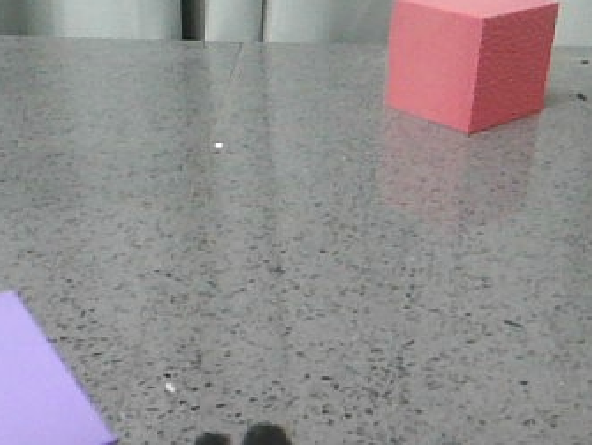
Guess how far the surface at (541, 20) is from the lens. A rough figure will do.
0.46 metres
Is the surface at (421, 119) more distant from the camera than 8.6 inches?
yes
